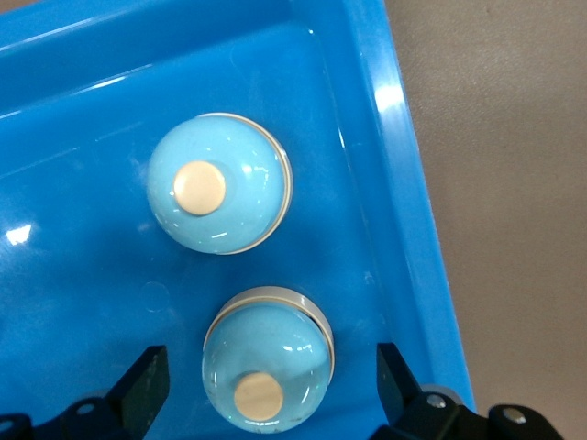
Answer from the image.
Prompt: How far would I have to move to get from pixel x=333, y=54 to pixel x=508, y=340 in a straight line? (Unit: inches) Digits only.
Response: 6.4

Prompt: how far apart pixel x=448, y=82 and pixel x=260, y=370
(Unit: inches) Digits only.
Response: 6.0

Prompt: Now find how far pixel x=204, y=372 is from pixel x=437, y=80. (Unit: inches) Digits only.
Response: 6.7

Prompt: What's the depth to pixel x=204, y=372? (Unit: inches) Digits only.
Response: 6.1

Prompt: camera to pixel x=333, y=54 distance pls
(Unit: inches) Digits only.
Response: 6.1

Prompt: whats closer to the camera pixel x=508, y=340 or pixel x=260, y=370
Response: pixel x=260, y=370

